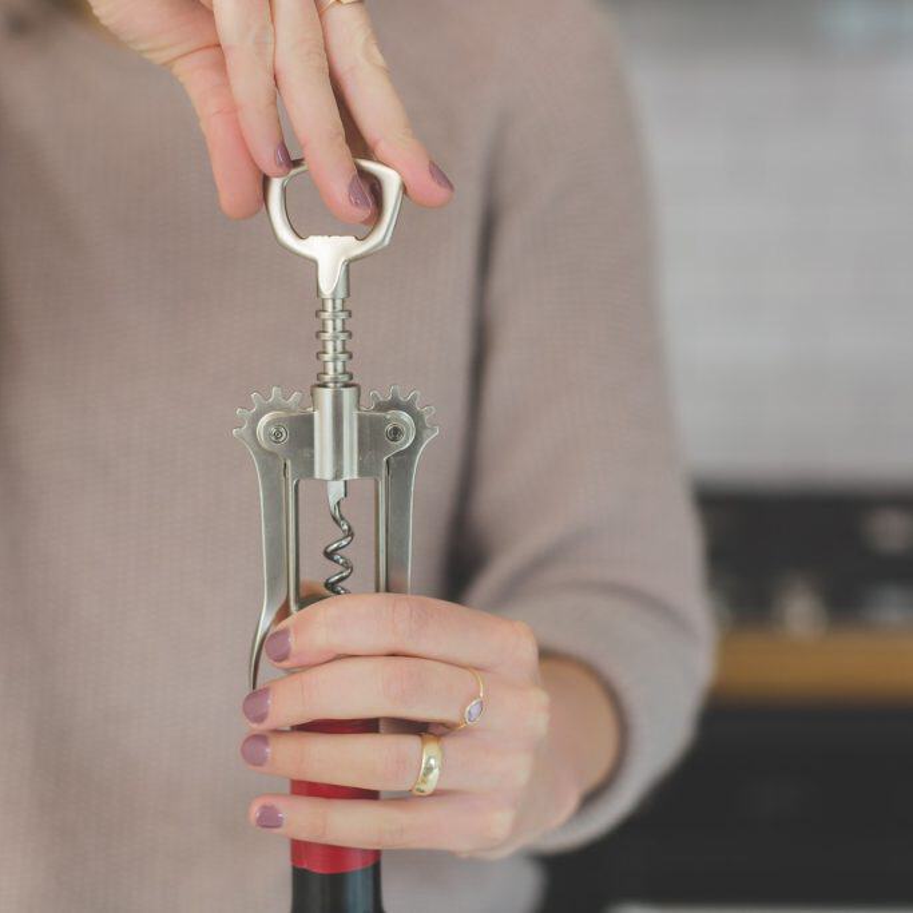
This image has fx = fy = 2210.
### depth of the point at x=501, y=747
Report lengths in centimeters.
around 82.5 cm

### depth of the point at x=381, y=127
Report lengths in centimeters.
around 76.6 cm

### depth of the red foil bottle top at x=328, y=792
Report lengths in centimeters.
around 74.8 cm

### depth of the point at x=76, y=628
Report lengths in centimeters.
around 96.7 cm

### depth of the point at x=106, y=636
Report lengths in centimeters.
around 96.5 cm

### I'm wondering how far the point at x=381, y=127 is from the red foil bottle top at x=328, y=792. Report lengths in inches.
around 9.0 in

